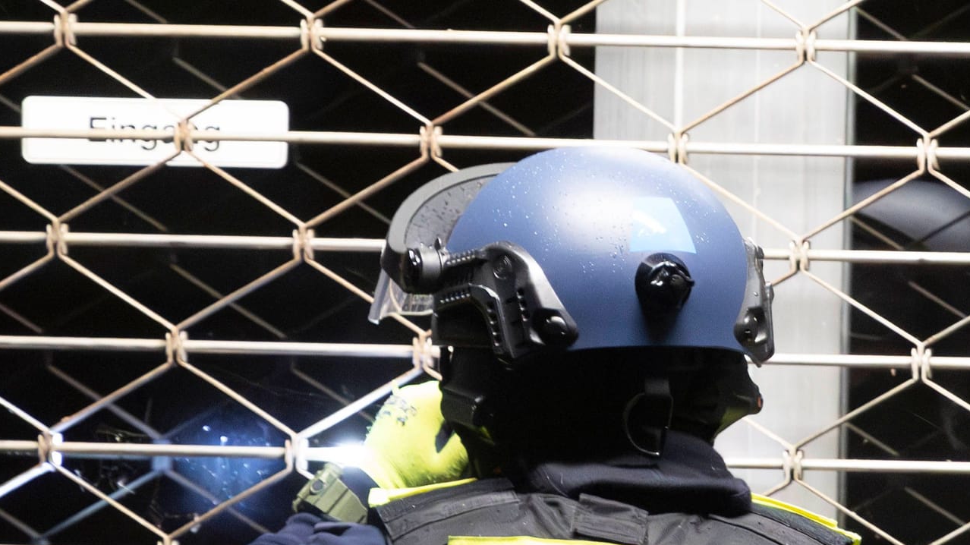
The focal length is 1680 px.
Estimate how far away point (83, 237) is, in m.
1.81
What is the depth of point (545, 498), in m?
1.38
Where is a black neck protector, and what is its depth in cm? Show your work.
Pixel: (646, 477)
Edges: (511, 474), (747, 488)
Size in the image = sqrt((747 - 511)^2 + (488 - 474)^2) = 236 px
Physical size: about 19.6 cm
Depth = focal length * physical size / size in the image = 1680 * 19.6 / 236 = 139.5 cm
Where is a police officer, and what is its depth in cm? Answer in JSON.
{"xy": [581, 542], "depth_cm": 133.1}
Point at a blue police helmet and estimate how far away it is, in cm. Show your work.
Pixel: (577, 258)
Edges: (388, 244), (760, 272)
Size in the image = sqrt((760 - 388)^2 + (272 - 244)^2) = 373 px
Physical size: about 32.3 cm
Depth = focal length * physical size / size in the image = 1680 * 32.3 / 373 = 145.5 cm
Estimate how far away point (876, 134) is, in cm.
190.3
